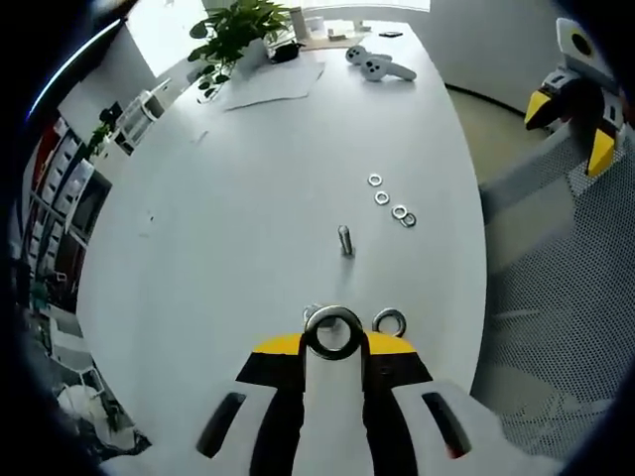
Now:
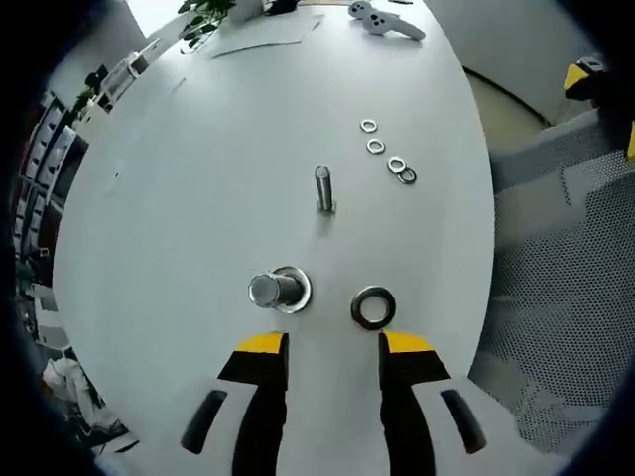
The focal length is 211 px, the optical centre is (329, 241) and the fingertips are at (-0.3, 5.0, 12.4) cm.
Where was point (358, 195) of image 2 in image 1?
[370, 241]
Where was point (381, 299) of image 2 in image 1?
[394, 318]
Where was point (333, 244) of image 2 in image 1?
[356, 279]
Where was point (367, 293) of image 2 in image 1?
[384, 314]
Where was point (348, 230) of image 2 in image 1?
[367, 268]
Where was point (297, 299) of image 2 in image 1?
[331, 323]
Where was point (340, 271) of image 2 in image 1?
[362, 300]
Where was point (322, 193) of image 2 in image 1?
[344, 244]
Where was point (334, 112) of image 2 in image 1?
[345, 169]
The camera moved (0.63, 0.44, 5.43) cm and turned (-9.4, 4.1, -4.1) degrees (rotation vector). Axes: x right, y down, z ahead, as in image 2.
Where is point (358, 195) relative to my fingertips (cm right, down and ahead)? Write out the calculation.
Same point in image 1: (370, 241)
Lens distortion: small
Without the rotation = (370, 241) rotated by (9.4, -4.1, 4.1) degrees = (356, 209)
Shift in y = 209 - 195 = 14 px
Pixels from centre = 209 - 241 = -32 px
Depth = (focal length * move down - pixels from centre * move ahead) / shift = (211 * 0.44 - (-32) * 5.43) / 14 = (92.84 - (-173.76)) / 14 = 266.6 / 14 = 19.0 cm
Right of the camera = (x - centre x) * depth / focal length = (358 - 329) * 19.0 / 211 = 2.6 cm
Down from the camera = (y - centre y) * depth / focal length = (195 - 241) * 19.0 / 211 = -4.1 cm
From the fingertips = (right, down, depth) - fingertips = (2.6, -4.1, 19.0) - (-0.3, 5.0, 12.4) = (2.9, -9.1, 6.6) cm
Would the fingertips close on that exact spot? no
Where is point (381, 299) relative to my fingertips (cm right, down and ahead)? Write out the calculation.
Same point in image 1: (394, 318)
Lens distortion: too large to triangulate
Depth ~ 16.4 cm
Right of the camera ~ 4.3 cm
Down from the camera ~ 4.8 cm
From the fingertips = (right, down, depth) - fingertips = (4.3, 4.8, 16.4) - (-0.3, 5.0, 12.4) = (4.6, -0.2, 4.0) cm
Would the fingertips close on that exact spot? no
